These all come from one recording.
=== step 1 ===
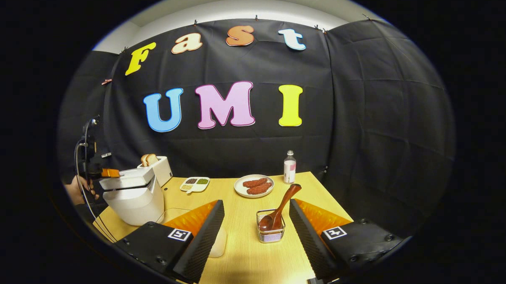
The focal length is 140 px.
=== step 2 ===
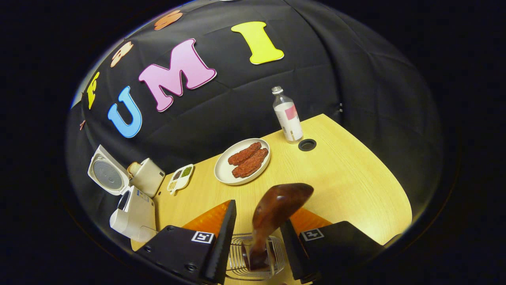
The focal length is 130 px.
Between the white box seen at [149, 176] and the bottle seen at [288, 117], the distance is 72.7 cm.
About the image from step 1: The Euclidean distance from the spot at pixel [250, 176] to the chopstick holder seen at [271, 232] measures 46.0 cm.
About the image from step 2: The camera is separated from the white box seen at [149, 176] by 48.4 cm.
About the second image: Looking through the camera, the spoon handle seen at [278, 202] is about 6.4 cm away.
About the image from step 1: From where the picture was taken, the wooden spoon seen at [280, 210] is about 32.5 cm away.
